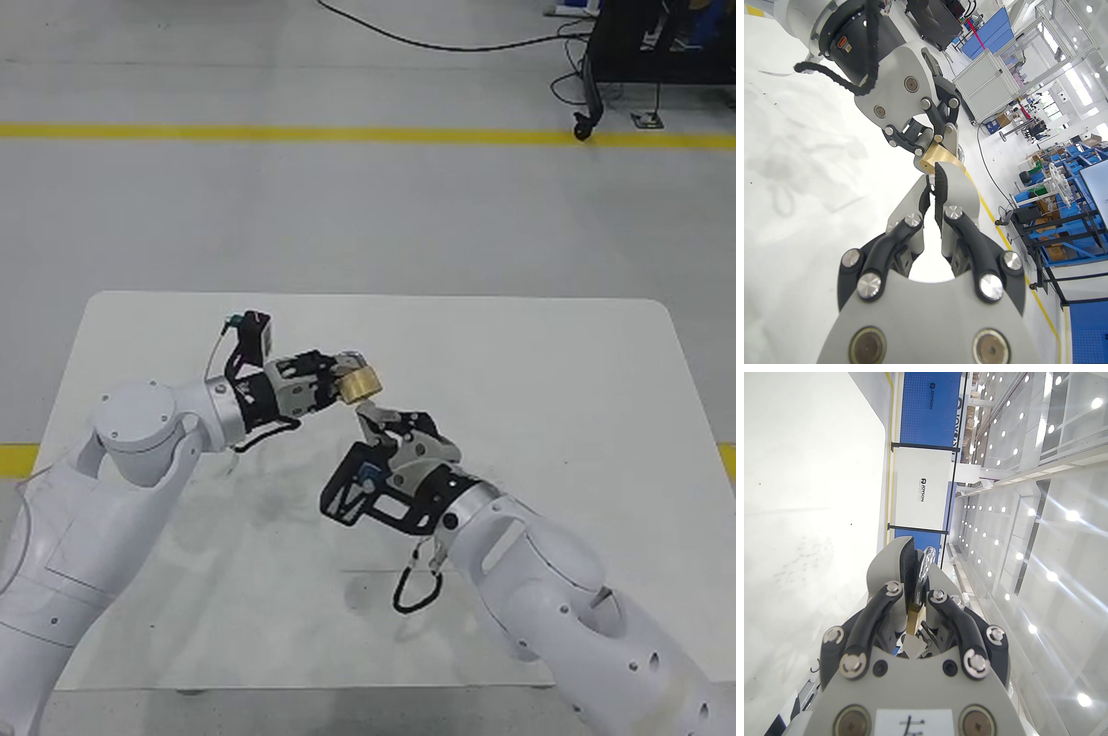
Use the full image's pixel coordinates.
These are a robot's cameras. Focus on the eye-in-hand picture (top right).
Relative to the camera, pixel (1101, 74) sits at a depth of 4539 mm.
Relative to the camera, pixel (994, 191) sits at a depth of 2569 mm.
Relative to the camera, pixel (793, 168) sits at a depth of 245 mm.
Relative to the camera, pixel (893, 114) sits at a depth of 144 mm.
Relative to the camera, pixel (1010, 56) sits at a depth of 2559 mm.
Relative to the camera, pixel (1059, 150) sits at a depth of 5381 mm.
